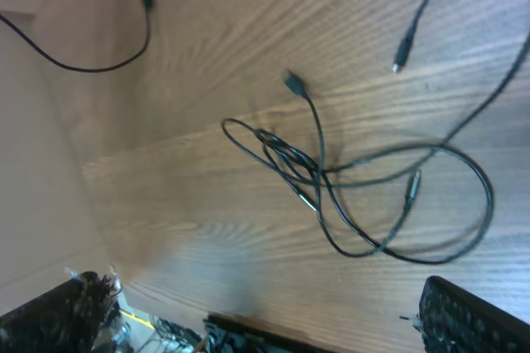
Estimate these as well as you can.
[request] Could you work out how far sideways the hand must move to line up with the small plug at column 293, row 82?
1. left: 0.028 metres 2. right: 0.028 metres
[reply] 2
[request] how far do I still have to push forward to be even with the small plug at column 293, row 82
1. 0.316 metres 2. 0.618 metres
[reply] 1
